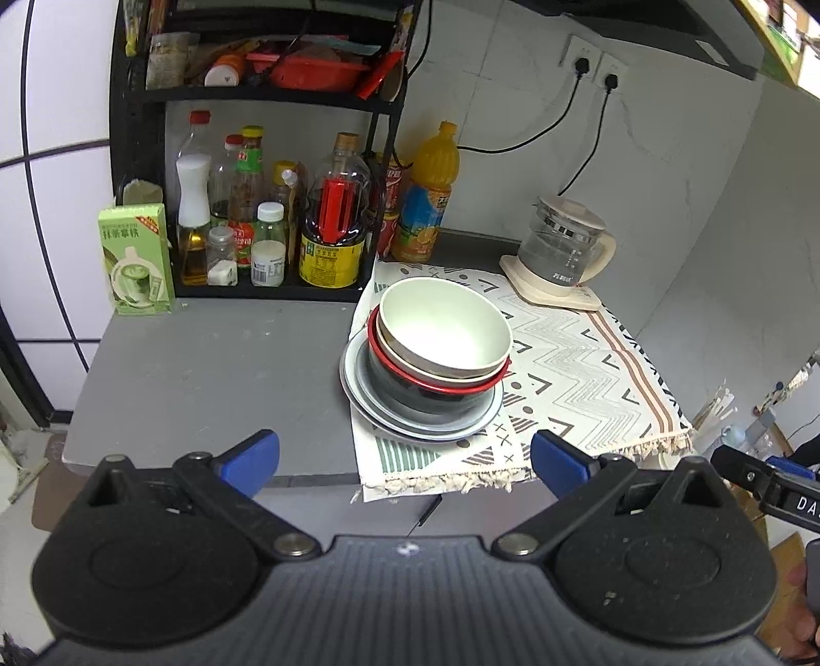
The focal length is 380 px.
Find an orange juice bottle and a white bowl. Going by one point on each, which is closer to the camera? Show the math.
Orange juice bottle: at (434, 172), depth ≈ 60.5 cm
White bowl: at (442, 327), depth ≈ 46.5 cm
Comparison: 46.5 < 60.5
Closer to the camera: white bowl
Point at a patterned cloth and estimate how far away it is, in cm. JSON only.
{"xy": [579, 378], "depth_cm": 59.2}
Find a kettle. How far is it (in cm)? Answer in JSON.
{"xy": [568, 246], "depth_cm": 65.7}
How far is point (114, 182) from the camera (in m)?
0.478
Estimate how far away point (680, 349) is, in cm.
108.8
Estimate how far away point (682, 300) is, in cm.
107.7
